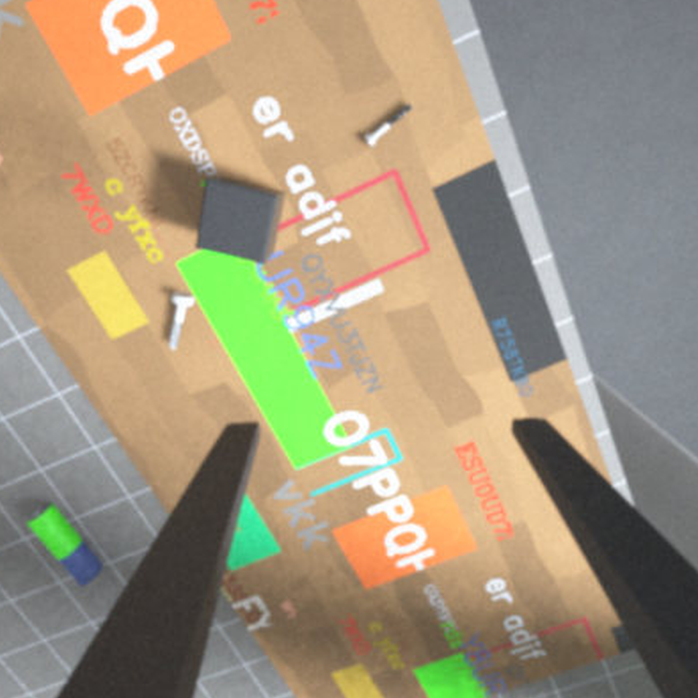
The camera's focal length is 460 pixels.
### The spot at pixel [357, 400] is how far from the camera, in cm?
Around 24.8cm.

### Which one is farther, camera-wise: the bolt near [178, 318] or the cube near [240, 219]?
The bolt.

### Would you say the spot at pixel [50, 125] is behind the battery near [64, 544], depth-wise, from the camera's view?
No.

### What's the range from the camera to the spot at pixel [466, 293], in cm?
Around 22.6cm.

### Camera-to-spot at pixel [169, 400] range, in cm?
Around 24.7cm.

### Please tell me the depth of the spot at pixel [665, 183] as seen from the camera. I need it in cm.
Around 88.3cm.

